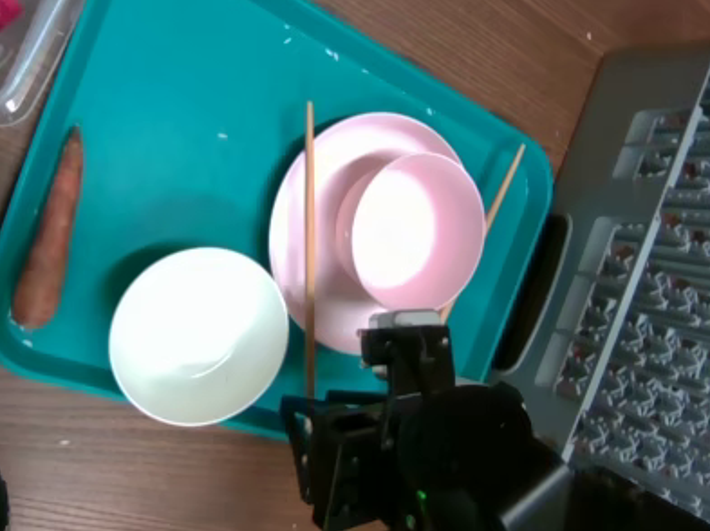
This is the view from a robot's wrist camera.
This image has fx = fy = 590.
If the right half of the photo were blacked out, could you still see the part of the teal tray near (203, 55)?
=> Yes
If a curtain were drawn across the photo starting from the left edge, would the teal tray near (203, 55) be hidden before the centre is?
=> Yes
